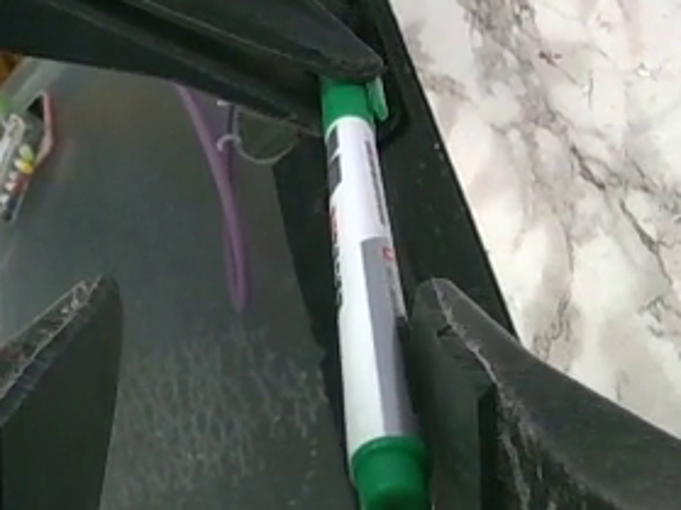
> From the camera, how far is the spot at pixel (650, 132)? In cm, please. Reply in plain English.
About 44.1 centimetres.
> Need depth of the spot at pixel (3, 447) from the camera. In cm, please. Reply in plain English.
Looks like 9.0 centimetres.
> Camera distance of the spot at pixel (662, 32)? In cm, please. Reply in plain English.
The spot at pixel (662, 32) sits about 44.7 centimetres away.
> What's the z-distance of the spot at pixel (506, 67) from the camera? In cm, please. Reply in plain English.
Depth: 51.3 centimetres.
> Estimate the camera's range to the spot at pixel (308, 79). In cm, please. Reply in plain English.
Roughly 21.8 centimetres.
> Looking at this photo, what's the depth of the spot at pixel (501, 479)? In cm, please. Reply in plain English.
The depth is 9.7 centimetres.
